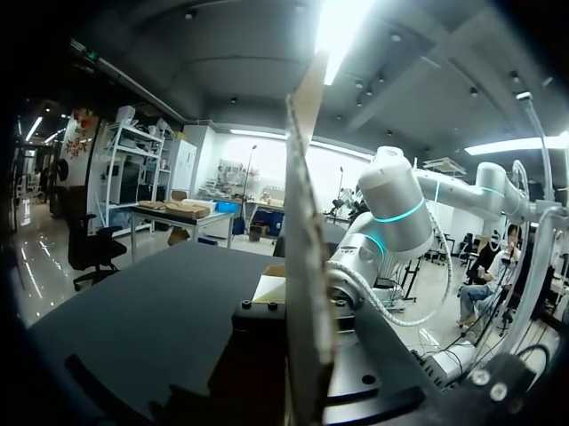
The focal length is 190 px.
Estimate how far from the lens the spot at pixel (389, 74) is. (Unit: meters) about 1.769 m
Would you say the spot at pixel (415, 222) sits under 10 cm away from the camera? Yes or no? no
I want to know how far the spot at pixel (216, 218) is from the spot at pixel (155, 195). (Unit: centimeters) about 216.2 cm
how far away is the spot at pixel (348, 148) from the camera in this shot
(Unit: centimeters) about 467.5 cm
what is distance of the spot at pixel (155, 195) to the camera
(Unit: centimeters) about 272.9 cm
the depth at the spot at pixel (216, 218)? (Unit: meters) about 1.624 m
